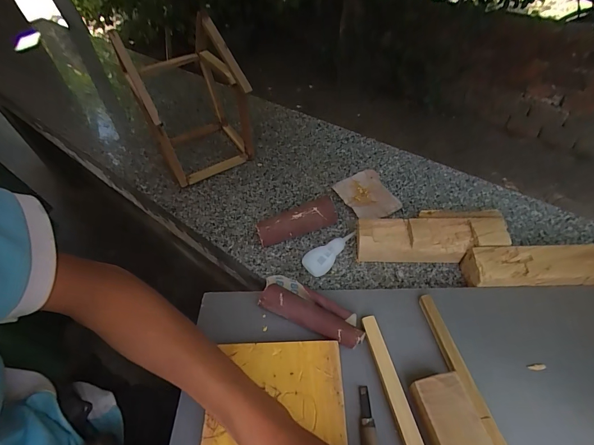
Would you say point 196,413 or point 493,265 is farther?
point 493,265

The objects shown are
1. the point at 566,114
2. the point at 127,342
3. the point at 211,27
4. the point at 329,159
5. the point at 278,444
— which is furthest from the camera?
the point at 566,114

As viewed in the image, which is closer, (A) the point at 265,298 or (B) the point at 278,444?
(B) the point at 278,444

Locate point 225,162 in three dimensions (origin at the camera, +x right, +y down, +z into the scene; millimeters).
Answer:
(-111, -94, 528)

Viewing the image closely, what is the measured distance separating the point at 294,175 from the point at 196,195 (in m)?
0.148

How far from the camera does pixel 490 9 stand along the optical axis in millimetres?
1619

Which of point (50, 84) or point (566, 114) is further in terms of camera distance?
point (566, 114)

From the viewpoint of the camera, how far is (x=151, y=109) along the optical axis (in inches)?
15.98

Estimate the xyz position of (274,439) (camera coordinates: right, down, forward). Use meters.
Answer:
(-0.014, 0.141, 0.219)

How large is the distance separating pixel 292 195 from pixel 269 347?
9.19 inches

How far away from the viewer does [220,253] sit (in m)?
0.438

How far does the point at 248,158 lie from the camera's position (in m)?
0.530

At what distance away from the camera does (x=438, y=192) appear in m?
0.459

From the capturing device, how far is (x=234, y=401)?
23.4 centimetres

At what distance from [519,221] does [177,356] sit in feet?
1.354

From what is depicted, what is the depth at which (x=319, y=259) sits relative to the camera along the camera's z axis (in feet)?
1.284

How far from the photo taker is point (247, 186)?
49.7 centimetres

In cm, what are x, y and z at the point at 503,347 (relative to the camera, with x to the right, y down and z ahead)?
(18.7, 11.3, 30.5)

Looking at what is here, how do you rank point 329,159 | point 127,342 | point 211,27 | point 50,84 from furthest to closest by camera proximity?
1. point 50,84
2. point 329,159
3. point 211,27
4. point 127,342

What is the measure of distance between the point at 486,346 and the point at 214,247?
0.321 meters

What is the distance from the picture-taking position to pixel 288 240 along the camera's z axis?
16.62 inches

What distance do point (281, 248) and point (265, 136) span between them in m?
0.237

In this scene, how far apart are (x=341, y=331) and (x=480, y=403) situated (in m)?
0.121
